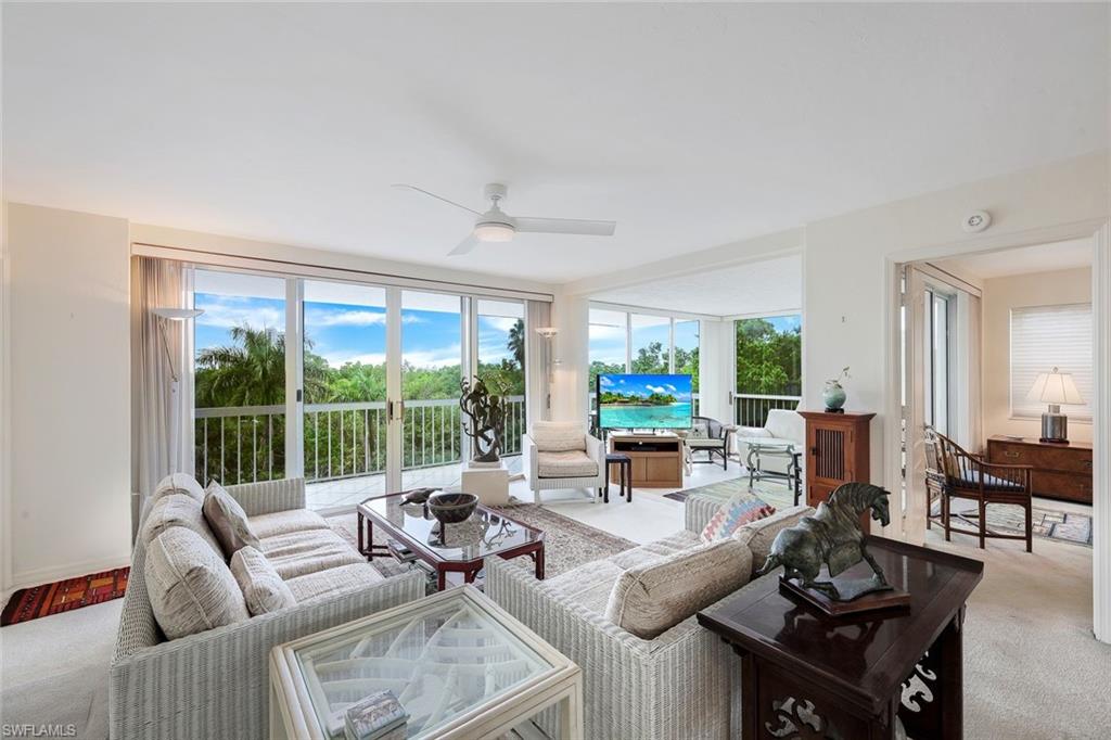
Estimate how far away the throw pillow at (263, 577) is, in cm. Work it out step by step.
Opposite edges: (247, 546), (276, 611)
Real size ~ 25.5 cm
Size in the image = sqrt((276 - 247)**2 + (611 - 546)**2) = 71 px
Focal length ~ 470 px
Distance from the camera = focal length * real size / size in the image = 470 * 25.5 / 71 = 168.8 cm
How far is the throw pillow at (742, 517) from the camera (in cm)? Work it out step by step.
Opposite edges: (700, 539), (768, 503)
Real size ~ 36.2 cm
Size in the image = sqrt((768 - 700)**2 + (539 - 503)**2) = 77 px
Distance from the camera = focal length * real size / size in the image = 470 * 36.2 / 77 = 221.0 cm
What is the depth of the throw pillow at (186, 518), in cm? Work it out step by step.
Opposite edges: (136, 541), (217, 542)
Real size ~ 33.9 cm
Size in the image = sqrt((217 - 136)**2 + (542 - 541)**2) = 81 px
Distance from the camera = focal length * real size / size in the image = 470 * 33.9 / 81 = 196.7 cm
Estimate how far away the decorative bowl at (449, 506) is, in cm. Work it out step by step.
Opposite edges: (426, 506), (478, 503)
Real size ~ 31.1 cm
Size in the image = sqrt((478 - 426)**2 + (506 - 503)**2) = 52 px
Distance from the camera = focal length * real size / size in the image = 470 * 31.1 / 52 = 281.1 cm
